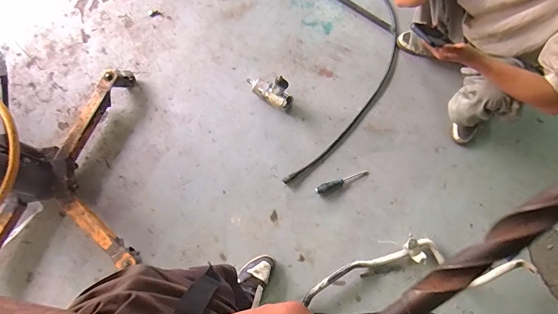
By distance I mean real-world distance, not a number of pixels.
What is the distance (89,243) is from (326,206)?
90.0cm

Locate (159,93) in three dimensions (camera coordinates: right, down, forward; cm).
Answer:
(-48.0, -25.3, 141.2)

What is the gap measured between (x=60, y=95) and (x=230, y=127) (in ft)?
2.299

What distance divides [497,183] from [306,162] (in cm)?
68.3

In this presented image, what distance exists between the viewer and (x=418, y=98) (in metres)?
1.502

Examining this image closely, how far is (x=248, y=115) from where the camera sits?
4.658 feet

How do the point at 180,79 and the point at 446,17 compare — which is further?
the point at 180,79

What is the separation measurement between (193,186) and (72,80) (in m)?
0.661

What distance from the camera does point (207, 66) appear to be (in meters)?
1.463

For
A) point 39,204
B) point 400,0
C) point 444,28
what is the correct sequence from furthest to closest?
point 39,204, point 444,28, point 400,0

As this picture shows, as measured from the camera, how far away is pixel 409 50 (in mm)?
1402

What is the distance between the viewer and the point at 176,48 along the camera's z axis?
1470 millimetres

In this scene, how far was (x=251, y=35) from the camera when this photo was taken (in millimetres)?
1478

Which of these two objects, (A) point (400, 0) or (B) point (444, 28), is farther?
(B) point (444, 28)

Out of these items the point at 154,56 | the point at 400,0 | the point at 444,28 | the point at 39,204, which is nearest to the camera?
the point at 400,0

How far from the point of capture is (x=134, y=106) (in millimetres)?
1404

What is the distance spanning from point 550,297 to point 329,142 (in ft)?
3.022

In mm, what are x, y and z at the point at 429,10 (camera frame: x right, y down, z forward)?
(480, -466, 1120)

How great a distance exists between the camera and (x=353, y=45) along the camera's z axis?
145.9 cm

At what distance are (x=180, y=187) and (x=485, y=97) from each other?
1054mm

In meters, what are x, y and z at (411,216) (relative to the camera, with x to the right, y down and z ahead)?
(0.487, 0.219, 1.297)

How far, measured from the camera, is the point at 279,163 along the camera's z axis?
1366 millimetres

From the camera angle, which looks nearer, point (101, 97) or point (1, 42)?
point (101, 97)
